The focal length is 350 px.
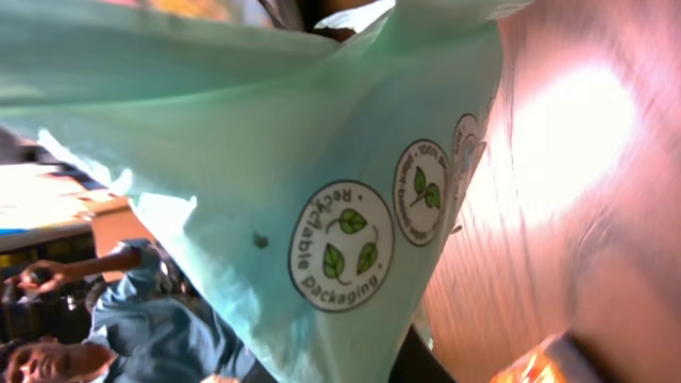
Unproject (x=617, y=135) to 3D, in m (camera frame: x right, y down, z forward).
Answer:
(0.120, -0.023, 0.146)

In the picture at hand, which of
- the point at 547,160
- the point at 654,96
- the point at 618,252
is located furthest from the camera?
the point at 547,160

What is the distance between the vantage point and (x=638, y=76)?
0.448 ft

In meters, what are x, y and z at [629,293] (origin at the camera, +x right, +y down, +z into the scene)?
(0.131, 0.046, 0.154)

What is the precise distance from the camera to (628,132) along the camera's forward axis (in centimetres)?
14.3

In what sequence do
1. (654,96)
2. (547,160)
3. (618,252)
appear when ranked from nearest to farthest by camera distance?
1. (654,96)
2. (618,252)
3. (547,160)

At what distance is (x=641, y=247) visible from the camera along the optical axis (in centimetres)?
14.7

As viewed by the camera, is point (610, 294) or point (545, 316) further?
point (545, 316)

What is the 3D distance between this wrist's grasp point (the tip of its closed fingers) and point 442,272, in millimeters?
188

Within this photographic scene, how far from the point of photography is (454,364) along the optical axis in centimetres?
26.9

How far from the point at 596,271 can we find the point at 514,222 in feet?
0.149

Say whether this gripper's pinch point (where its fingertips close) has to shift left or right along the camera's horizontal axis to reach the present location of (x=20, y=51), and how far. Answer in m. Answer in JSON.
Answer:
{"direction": "left", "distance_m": 0.049}

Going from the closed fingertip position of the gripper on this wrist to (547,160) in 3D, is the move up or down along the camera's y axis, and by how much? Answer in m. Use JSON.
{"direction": "up", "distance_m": 0.050}

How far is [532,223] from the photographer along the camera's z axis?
18.9cm

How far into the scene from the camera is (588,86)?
0.152 m

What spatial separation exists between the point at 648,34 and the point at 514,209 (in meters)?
0.098

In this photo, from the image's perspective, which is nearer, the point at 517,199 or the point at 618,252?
the point at 618,252

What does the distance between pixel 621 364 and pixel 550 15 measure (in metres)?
0.168

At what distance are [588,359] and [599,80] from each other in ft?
0.454

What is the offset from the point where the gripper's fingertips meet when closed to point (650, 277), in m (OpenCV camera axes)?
(0.133, 0.002, 0.051)

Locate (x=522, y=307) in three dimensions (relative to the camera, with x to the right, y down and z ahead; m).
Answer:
(0.111, 0.070, 0.204)

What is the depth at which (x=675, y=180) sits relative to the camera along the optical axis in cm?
13.3

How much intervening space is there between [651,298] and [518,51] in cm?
12.8

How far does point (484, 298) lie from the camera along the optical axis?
23.0cm

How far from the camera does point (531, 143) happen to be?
180mm

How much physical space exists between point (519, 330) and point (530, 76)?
5.86 inches

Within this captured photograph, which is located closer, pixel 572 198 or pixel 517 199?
pixel 572 198
